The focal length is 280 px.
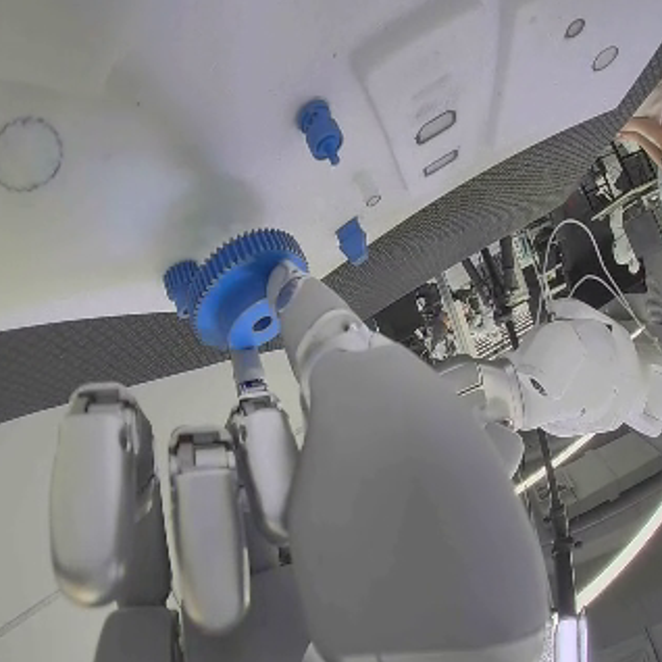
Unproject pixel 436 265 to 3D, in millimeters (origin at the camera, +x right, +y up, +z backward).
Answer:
(190, 100, -496)

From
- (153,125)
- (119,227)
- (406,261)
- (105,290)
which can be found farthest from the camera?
(406,261)

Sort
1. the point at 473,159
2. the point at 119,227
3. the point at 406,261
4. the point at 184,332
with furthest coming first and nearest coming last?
1. the point at 406,261
2. the point at 184,332
3. the point at 473,159
4. the point at 119,227

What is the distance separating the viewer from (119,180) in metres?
0.08

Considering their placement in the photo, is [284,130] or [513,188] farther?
[513,188]

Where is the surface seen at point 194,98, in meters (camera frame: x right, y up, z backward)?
(-0.042, 0.061, -0.075)

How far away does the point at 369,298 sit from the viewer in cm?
50.3

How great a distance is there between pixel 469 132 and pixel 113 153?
17.6 centimetres

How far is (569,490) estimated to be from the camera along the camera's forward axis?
2.63 m

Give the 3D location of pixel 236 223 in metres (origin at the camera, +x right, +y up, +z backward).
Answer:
(-0.050, 0.047, -0.145)

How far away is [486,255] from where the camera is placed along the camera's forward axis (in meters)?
0.72

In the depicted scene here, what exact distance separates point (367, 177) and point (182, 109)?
11.5cm

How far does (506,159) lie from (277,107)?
0.22 m

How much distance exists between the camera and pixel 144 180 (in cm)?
8.8

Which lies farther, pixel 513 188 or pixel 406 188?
pixel 513 188

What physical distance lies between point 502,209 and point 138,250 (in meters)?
0.42

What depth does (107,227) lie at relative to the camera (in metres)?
0.09

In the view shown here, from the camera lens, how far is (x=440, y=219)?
297 mm

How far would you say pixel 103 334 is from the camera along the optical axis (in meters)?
0.16

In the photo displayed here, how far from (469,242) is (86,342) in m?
0.52

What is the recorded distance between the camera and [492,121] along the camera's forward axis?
0.474 feet

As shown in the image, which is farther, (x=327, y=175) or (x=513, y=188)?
(x=513, y=188)

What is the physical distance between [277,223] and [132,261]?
0.08m
